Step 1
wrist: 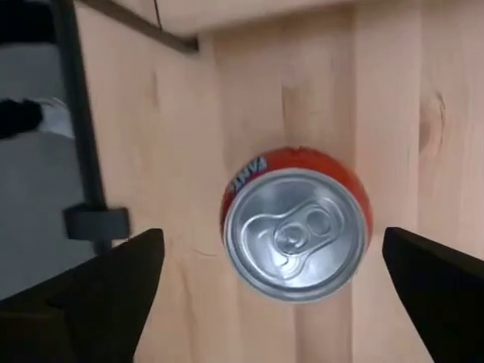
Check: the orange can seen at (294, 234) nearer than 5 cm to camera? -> No
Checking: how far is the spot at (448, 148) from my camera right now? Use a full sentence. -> Measured from the camera, the spot at (448, 148) is 21.6 cm away.
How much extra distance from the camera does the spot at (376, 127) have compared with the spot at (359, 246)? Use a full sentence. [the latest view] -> Taking the spot at (359, 246) as the reference, the spot at (376, 127) is farther away by 10.6 cm.
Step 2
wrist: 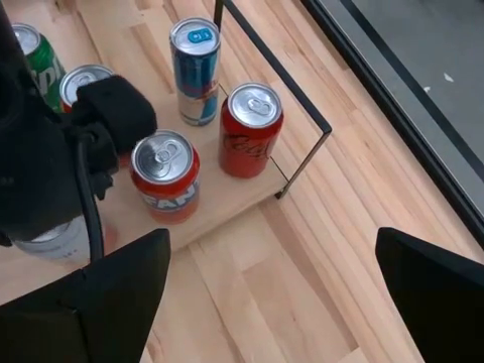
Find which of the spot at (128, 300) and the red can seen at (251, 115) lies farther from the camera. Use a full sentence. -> Between the red can seen at (251, 115) and the spot at (128, 300), the one that lies farther from the camera is the red can seen at (251, 115).
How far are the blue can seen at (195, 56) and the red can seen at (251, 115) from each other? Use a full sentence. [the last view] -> distance from the blue can seen at (195, 56) to the red can seen at (251, 115) is roughly 8.6 cm
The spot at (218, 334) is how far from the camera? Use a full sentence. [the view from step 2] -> Along the camera's viewing axis, the spot at (218, 334) is 39.6 cm out.
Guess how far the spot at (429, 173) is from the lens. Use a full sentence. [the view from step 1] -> In camera coordinates, the spot at (429, 173) has a depth of 22.1 cm.
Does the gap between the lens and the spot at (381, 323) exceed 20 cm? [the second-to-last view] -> Yes
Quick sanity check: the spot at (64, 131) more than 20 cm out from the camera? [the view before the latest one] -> Yes
